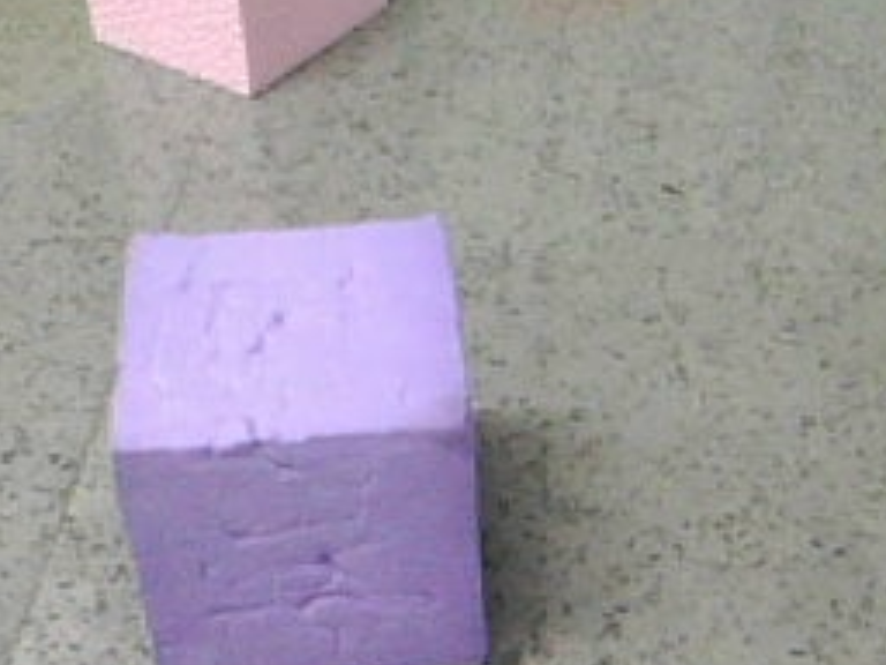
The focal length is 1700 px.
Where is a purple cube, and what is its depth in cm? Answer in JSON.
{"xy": [302, 455], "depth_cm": 27.1}
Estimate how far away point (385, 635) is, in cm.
29.8
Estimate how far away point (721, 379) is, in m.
0.363
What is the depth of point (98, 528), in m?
0.340
